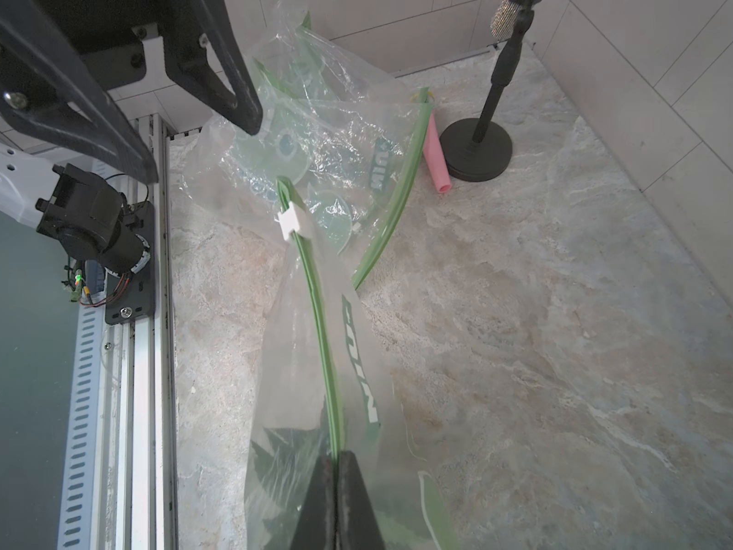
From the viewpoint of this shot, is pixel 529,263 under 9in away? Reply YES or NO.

NO

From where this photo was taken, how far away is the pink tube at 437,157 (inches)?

Estimated at 20.2in.

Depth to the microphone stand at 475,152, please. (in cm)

Its depth is about 53.2cm.

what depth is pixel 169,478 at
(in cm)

It's 34.7cm away.

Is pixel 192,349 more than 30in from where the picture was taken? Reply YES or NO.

NO

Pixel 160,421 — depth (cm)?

36.7cm from the camera.

